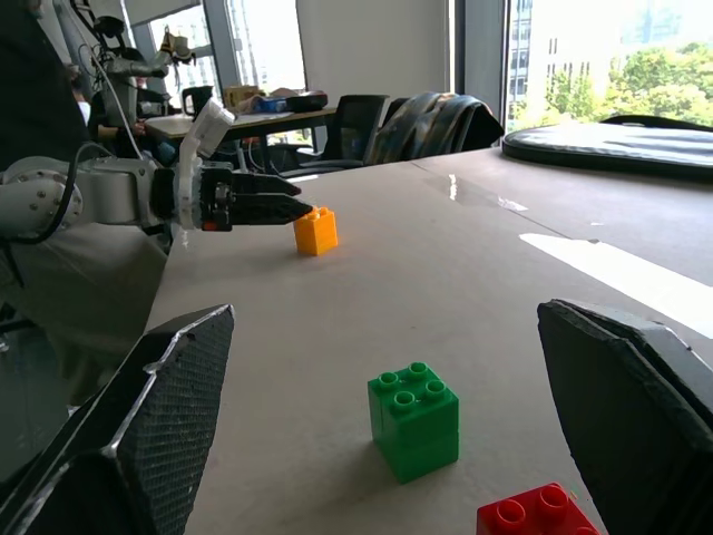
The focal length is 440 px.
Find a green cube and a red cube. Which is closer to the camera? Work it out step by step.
Green cube: at (412, 420), depth ≈ 18.7 cm
Red cube: at (539, 515), depth ≈ 13.9 cm
Compare the depths: 13.9 < 18.7
Closer: red cube
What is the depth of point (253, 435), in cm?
23.4
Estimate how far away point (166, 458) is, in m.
0.067
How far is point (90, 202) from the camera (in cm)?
40.0
